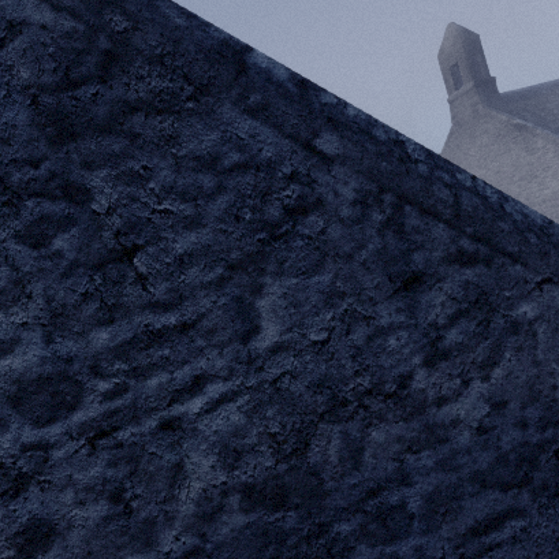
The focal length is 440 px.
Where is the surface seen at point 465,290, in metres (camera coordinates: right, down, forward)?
(0.74, 0.05, 1.91)

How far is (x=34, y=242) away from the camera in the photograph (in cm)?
140

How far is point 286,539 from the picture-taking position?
1.61 metres

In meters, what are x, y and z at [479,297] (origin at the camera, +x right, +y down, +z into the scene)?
(0.80, 0.08, 1.93)

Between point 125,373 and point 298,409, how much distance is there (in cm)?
66

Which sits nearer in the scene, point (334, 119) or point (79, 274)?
point (79, 274)

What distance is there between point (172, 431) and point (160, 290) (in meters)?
0.51

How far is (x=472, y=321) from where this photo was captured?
6.27 ft

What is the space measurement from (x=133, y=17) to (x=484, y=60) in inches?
1084

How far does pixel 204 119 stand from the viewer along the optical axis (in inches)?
63.9

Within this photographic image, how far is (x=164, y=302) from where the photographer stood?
1.52 m

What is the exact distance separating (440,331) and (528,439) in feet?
2.01

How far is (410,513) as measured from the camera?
1774 millimetres

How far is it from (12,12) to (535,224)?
2221 mm

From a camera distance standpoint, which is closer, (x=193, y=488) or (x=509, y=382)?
(x=193, y=488)

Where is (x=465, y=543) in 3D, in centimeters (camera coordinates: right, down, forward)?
(74, 108, 184)

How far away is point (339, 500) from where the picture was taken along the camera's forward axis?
1682 millimetres

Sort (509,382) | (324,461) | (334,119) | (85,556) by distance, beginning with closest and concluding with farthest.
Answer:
(85,556)
(324,461)
(334,119)
(509,382)

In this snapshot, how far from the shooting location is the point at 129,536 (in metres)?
1.43

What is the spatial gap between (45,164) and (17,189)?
0.42ft

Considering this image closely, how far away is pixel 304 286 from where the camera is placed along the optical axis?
1.69 meters

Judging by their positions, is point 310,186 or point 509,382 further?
point 509,382

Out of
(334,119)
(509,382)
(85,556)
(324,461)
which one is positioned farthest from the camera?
(509,382)
